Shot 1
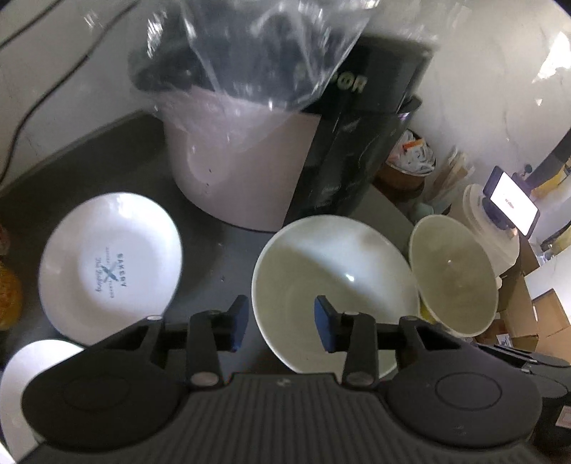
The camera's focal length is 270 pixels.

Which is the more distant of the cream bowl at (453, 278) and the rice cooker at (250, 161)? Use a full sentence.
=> From the camera's viewpoint, the farther of the cream bowl at (453, 278) and the rice cooker at (250, 161) is the cream bowl.
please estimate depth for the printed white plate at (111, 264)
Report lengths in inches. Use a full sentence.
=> The z-distance from the camera to the printed white plate at (111, 264) is 10.1 inches.
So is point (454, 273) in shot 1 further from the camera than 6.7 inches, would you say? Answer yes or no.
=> Yes.
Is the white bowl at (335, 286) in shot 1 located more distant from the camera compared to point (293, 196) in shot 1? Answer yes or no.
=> Yes.
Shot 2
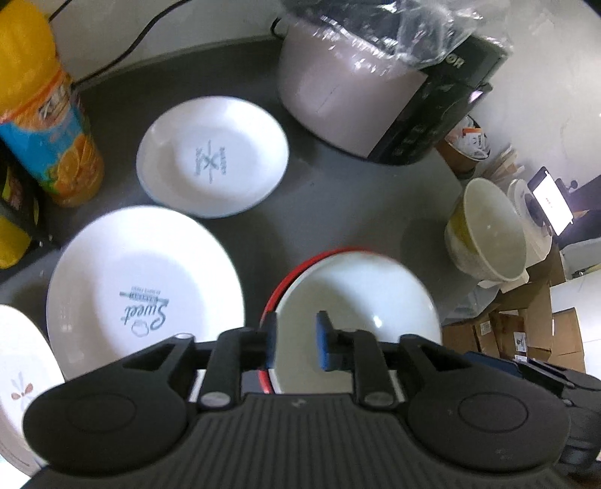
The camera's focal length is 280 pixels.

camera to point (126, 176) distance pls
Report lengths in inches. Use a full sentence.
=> In this image, the depth of point (126, 176) is roughly 11.5 inches.
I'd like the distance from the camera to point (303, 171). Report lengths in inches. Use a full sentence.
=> The depth of point (303, 171) is 14.0 inches.
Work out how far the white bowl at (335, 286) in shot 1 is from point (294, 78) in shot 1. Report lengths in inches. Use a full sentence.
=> The segment joining the white bowl at (335, 286) in shot 1 and point (294, 78) in shot 1 has a length of 8.4 inches.
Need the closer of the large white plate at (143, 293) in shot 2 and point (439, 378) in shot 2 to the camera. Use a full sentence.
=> The nearer to the camera, of the large white plate at (143, 293) in shot 2 and point (439, 378) in shot 2, is point (439, 378) in shot 2.
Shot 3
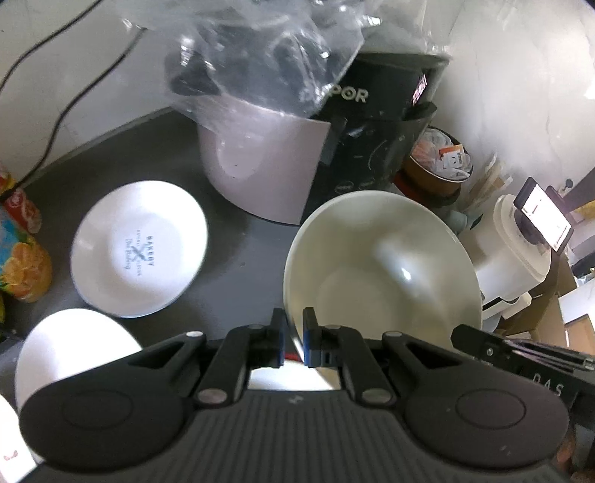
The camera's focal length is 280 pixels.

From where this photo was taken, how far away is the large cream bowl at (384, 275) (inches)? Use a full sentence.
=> The camera's distance to the large cream bowl at (384, 275) comes out to 8.7 inches.
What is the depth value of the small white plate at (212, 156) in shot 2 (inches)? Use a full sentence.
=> The distance from the camera to the small white plate at (212, 156) in shot 2 is 12.7 inches.
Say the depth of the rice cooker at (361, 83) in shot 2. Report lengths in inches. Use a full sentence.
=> The rice cooker at (361, 83) in shot 2 has a depth from the camera of 9.8 inches.
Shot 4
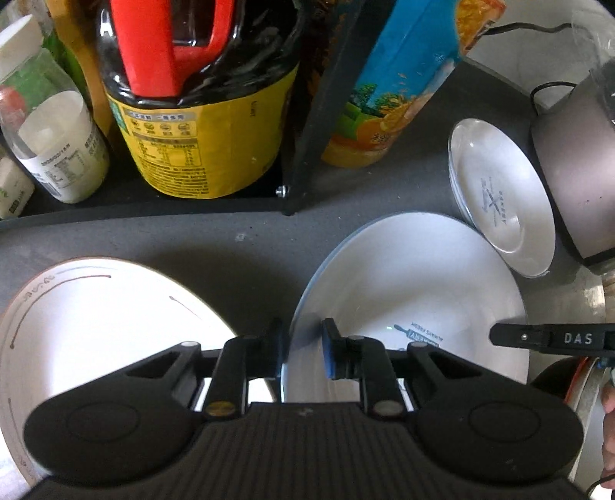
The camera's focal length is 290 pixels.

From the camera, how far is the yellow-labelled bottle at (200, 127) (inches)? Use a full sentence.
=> By my estimate, the yellow-labelled bottle at (200, 127) is 4.1 inches from the camera.
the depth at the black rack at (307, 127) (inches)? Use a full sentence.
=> From the viewpoint of this photo, the black rack at (307, 127) is 4.6 inches away.
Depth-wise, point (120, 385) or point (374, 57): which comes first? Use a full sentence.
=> Point (120, 385) and point (374, 57) differ in depth, and the closer of them is point (120, 385).
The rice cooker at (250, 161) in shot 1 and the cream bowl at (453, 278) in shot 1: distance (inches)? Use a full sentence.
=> Measured point to point, the rice cooker at (250, 161) in shot 1 and the cream bowl at (453, 278) in shot 1 are 12.1 inches apart.
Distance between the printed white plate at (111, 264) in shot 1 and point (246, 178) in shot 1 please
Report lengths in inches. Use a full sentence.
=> The printed white plate at (111, 264) in shot 1 and point (246, 178) in shot 1 sit about 7.3 inches from each other.
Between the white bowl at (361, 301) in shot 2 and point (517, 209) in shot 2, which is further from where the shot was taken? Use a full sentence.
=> From the camera's viewpoint, the farther of point (517, 209) in shot 2 and the white bowl at (361, 301) in shot 2 is point (517, 209) in shot 2.
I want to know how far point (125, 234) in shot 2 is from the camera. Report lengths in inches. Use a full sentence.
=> The camera sees point (125, 234) in shot 2 at a depth of 9.8 inches.
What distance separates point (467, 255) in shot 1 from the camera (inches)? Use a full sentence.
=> The camera is separated from point (467, 255) in shot 1 by 11.8 inches.
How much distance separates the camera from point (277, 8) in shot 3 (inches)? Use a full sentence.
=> The estimated depth of point (277, 8) in shot 3 from the camera is 5.2 inches.
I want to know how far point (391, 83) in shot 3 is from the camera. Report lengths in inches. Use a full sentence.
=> The z-distance from the camera to point (391, 83) in shot 3 is 6.5 inches.
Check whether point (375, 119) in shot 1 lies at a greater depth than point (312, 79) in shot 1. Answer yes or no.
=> Yes.
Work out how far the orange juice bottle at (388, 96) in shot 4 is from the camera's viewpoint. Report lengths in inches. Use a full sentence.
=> In camera coordinates, the orange juice bottle at (388, 96) in shot 4 has a depth of 5.5 inches.
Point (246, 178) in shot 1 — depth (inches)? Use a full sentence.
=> Measured from the camera, point (246, 178) in shot 1 is 8.9 inches away.
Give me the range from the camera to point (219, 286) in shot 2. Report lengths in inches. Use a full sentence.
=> From the lens, point (219, 286) in shot 2 is about 10.2 inches away.
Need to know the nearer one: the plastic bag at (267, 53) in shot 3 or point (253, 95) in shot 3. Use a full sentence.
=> Between the plastic bag at (267, 53) in shot 3 and point (253, 95) in shot 3, the one closer to the camera is the plastic bag at (267, 53) in shot 3.
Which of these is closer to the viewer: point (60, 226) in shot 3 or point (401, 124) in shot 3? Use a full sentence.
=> For point (60, 226) in shot 3 versus point (401, 124) in shot 3, closer to the camera is point (401, 124) in shot 3.
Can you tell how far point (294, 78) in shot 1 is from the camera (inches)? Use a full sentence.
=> The camera is separated from point (294, 78) in shot 1 by 4.4 inches.
